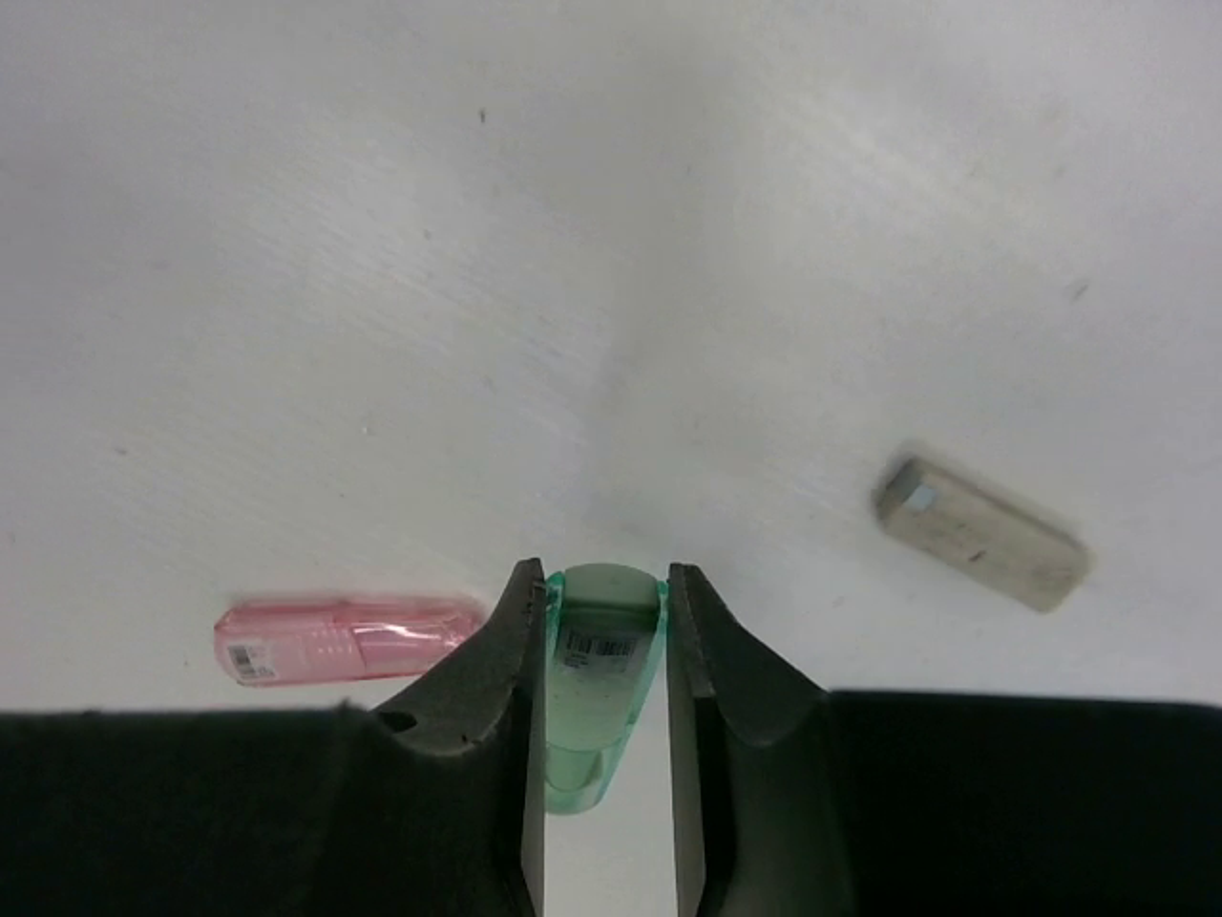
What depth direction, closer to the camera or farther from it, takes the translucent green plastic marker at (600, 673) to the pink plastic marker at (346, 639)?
farther
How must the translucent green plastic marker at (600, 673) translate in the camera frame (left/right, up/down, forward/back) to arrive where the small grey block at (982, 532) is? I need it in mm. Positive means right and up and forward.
(+98, +25, +42)
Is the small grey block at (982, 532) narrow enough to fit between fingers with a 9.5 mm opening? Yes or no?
no
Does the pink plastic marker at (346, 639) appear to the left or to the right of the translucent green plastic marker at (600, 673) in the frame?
left
